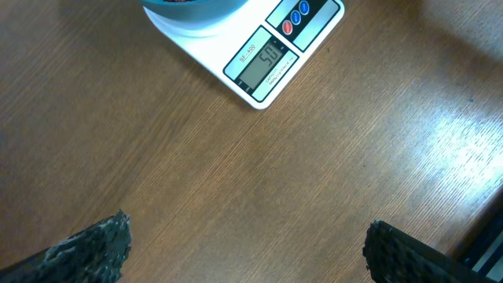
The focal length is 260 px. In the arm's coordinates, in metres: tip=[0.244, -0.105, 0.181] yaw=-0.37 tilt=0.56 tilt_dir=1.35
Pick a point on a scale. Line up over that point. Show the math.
Scale: at (254, 44)
Spot straight below the gripper: (266, 189)
Offset right in the image ≈ -0.014 m
Offset up in the image ≈ 0.159 m
Image right, in the arm's axes = (cos(yaw), sin(yaw)) = (cos(-0.37), sin(-0.37)) = (0.932, -0.362)
Image up, in the arm's axes = (-sin(yaw), cos(yaw)) = (0.362, 0.932)
Move = offset right · image right + offset up · image up = -0.014 · (0.932, -0.362) + 0.159 · (0.362, 0.932) = (0.045, 0.153) m
Goal = tip + move = (0.244, -0.105) + (0.045, 0.153) = (0.289, 0.048) m
Distance to move = √(0.045² + 0.153²) = 0.159 m
Already lined up (within 0.02 m)? 0.159 ≥ 0.02, so no
